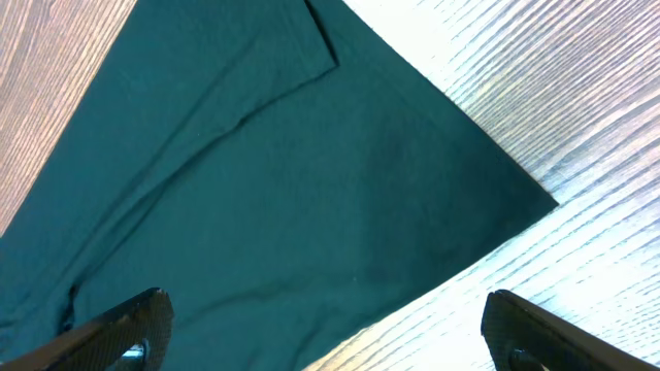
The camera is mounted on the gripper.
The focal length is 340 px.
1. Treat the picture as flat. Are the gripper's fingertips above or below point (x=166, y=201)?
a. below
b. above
a
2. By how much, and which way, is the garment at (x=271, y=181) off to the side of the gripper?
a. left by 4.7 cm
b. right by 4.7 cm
a
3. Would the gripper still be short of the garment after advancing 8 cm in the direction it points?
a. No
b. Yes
b
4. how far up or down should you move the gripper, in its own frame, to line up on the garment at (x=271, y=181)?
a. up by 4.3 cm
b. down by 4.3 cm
b
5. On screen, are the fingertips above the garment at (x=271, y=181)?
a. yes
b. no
b
